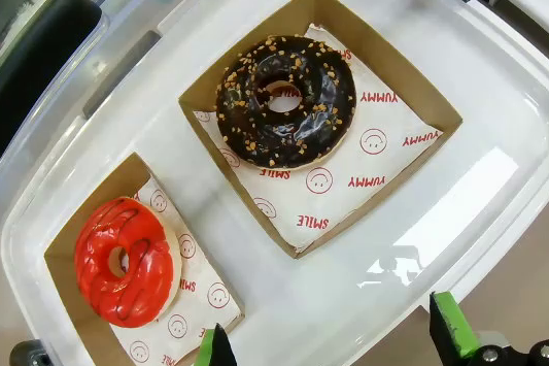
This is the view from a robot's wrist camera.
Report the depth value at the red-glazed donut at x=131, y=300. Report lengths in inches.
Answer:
Approximately 9.4 in.
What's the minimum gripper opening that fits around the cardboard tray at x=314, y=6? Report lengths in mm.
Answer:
My estimate is 139 mm.
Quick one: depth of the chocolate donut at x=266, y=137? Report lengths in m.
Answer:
Its depth is about 0.227 m.
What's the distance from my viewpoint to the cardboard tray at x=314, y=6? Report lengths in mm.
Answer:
About 246 mm from the camera.
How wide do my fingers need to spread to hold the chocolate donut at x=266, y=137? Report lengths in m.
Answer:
Around 0.090 m across.
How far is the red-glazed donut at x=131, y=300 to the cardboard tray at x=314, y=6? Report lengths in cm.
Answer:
Just about 24.5 cm.
